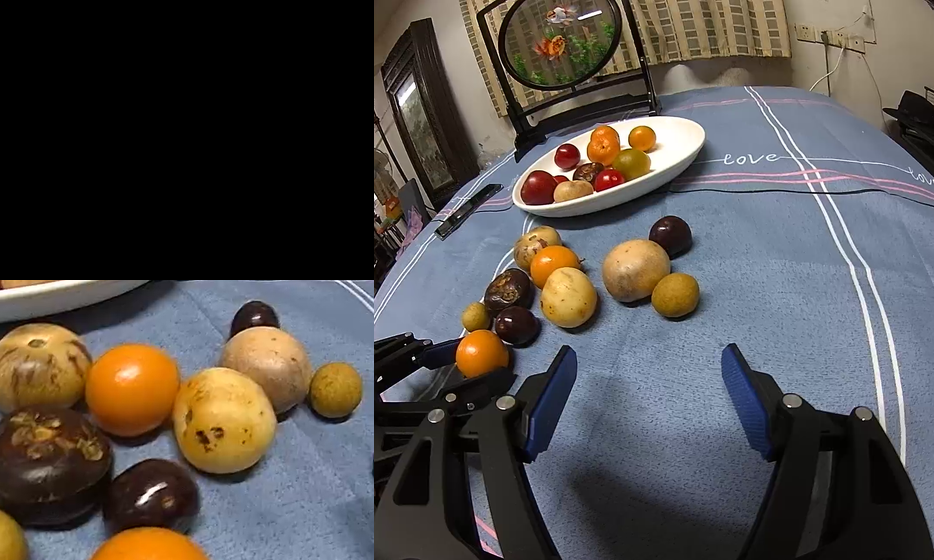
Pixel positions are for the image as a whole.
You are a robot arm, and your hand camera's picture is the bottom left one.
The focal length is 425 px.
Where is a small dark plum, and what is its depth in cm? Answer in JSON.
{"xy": [152, 499], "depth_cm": 12.3}
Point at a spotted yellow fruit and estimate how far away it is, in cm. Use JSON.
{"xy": [224, 421], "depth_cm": 13.9}
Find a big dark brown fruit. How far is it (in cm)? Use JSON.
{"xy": [44, 465], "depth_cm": 12.8}
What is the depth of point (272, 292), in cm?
25.7
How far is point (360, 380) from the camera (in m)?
0.174
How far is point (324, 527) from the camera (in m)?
0.144
